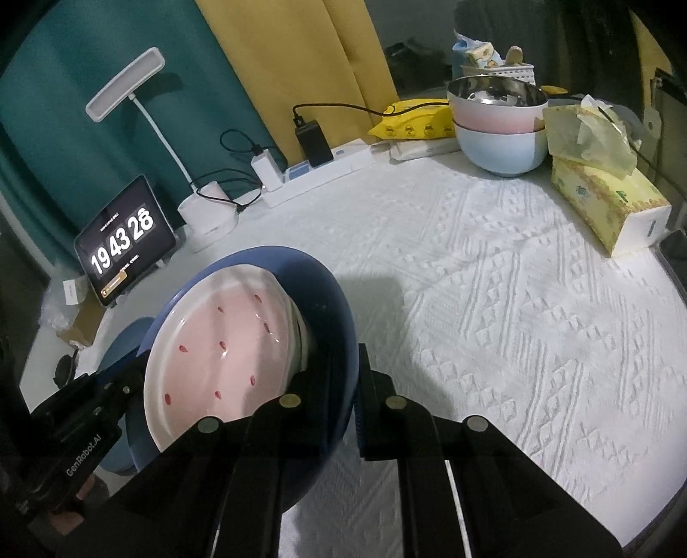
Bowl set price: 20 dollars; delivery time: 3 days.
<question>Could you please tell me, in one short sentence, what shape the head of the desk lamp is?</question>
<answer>The lamp head is a long rectangle with rounded corners.</answer>
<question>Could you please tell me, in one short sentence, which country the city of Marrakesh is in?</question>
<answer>Marrakesh is in Morocco.</answer>
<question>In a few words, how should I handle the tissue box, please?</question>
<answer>Hold its sides gently; avoid crushing it.</answer>
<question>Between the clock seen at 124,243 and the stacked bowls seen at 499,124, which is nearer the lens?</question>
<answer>The stacked bowls.</answer>
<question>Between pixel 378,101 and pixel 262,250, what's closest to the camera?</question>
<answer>Pixel 262,250.</answer>
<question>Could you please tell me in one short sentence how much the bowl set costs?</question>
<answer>The bowl set costs 20 dollars.</answer>
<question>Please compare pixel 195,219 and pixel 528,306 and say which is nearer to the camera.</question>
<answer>Pixel 528,306.</answer>
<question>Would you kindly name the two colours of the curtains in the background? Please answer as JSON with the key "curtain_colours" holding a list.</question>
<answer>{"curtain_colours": ["teal", "yellow"]}</answer>
